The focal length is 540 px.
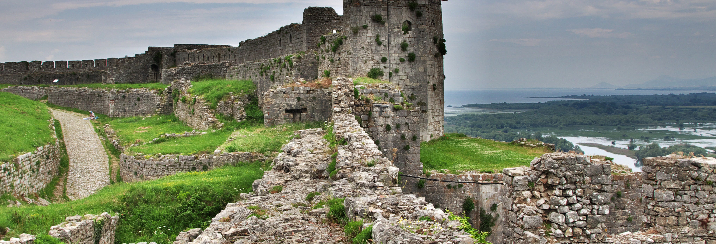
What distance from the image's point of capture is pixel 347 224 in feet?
21.9

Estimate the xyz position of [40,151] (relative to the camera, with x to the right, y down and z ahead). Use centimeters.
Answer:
(-1063, 97, 1751)

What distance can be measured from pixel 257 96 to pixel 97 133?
391 inches

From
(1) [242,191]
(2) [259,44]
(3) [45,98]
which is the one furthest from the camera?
(3) [45,98]

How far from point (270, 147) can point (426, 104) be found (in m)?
11.0

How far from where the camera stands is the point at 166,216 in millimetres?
11174

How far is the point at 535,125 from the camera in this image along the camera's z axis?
80.3 metres

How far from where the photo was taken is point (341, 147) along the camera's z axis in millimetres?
11106

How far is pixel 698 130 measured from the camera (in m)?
57.1

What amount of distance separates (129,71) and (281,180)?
37.3m

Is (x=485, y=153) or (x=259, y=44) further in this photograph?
(x=259, y=44)

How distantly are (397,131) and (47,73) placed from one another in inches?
1570

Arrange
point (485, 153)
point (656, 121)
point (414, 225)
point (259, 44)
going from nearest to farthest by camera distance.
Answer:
point (414, 225)
point (485, 153)
point (259, 44)
point (656, 121)

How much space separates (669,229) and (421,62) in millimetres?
17923

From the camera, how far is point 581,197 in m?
6.38

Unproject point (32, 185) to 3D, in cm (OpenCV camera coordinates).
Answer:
(-987, 193, 1586)

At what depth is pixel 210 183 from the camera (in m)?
12.5

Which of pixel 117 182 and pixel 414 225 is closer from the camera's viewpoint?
pixel 414 225

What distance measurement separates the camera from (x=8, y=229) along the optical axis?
896cm

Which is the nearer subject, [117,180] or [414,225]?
[414,225]

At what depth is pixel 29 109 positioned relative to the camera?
1056 inches

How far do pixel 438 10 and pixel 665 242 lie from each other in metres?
19.4

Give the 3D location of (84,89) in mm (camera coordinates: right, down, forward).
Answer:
(-19378, -2308, 37210)
